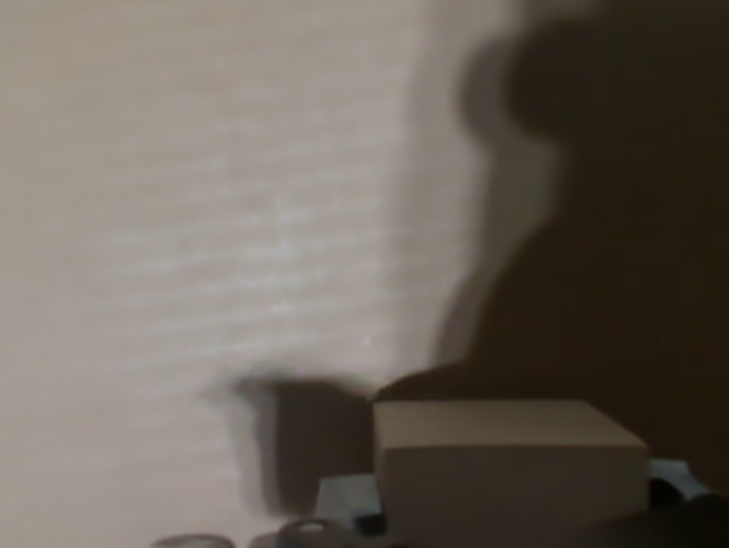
- From this vantage point, how far off is the block located at <509, 475>, in centimetres? Say it as you would aloud.
- Seventeen centimetres
- Distance of the point at <102, 546> from the lens, in centimetres? Say it as you would aloud.
- Twenty-five centimetres
- What's the distance to the point at <111, 412> from the camera position, in centimetres? Say it as you would aloud.
- Twenty-four centimetres
- Tell me how far into the scene the point at <247, 533> sits, measured from the camera. [centimetres] Say it as you would aloud.
- Twenty-five centimetres
- Could you check if the point at <111, 146> is closer to the camera than 40 centimetres? Yes or no?
- Yes
- So how far away from us is the point at <57, 185> in this picture, in centimetres? Say it as you would aloud.
- Twenty-four centimetres
